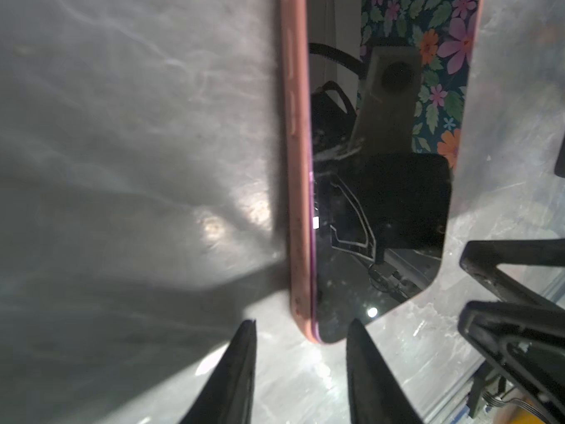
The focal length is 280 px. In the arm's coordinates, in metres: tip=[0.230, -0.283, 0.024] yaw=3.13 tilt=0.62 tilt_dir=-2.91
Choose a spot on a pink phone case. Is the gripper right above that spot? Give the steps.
Pink phone case: at (295, 141)
Spot straight below the gripper: (286, 320)
Error right in the image ≈ 0.002 m
Error up in the image ≈ 0.062 m
Image right, in the arm's axes = (cos(yaw), sin(yaw)) = (cos(3.13), sin(3.13)) = (-1.000, 0.012)
Image up, in the arm's axes = (-sin(yaw), cos(yaw)) = (-0.012, -1.000)
Move = error right × image right + error up × image up = 0.002 × (-1.000, 0.012) + 0.062 × (-0.012, -1.000) = (-0.003, -0.062) m
Goal = tip + move = (0.230, -0.283) + (-0.003, -0.062) = (0.227, -0.345) m
Distance to move = √((-0.003)² + (-0.062)²) = 0.062 m
Lined up (within 0.02 m)? 0.062 ≥ 0.02, so no
